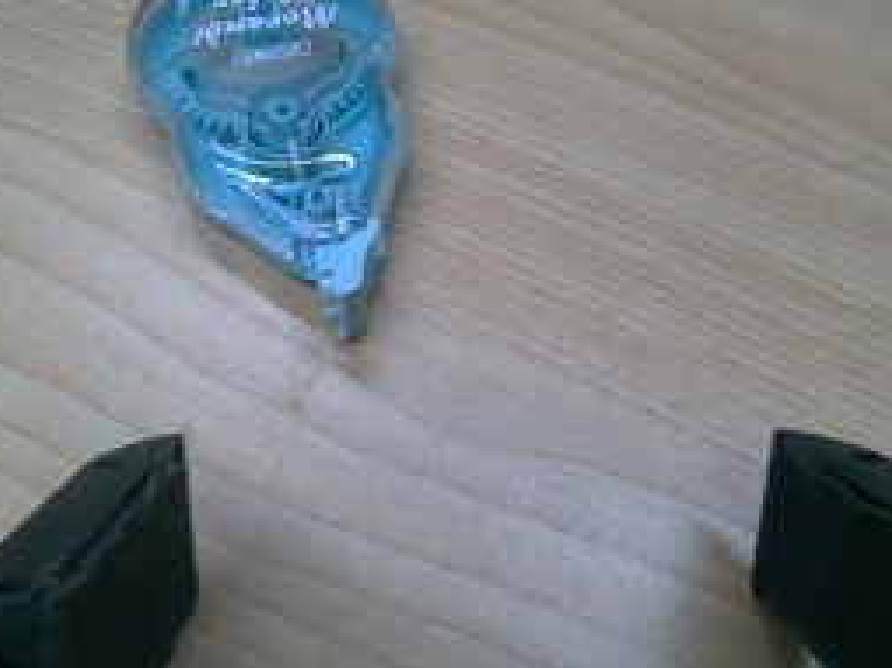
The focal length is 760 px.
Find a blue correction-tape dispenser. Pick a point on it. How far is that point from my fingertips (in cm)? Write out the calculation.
Where the fingertips would meet: pixel (468, 463), depth ≈ 11.2 cm
Blue correction-tape dispenser: pixel (264, 75), depth ≈ 13.4 cm
Forward = object depth - fingertip depth = 13.4 - 11.2 = 2.2 cm
Right of the fingertips ≈ -3.4 cm
Down from the fingertips ≈ -6.7 cm
Distance = sqrt(forward^2 + right^2 + down^2) = sqrt(2.2^2 + (-3.4)^2 + (-6.7)^2) = 7.8 cm
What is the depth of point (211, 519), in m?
0.108
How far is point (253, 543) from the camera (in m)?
0.107
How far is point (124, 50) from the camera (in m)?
0.161
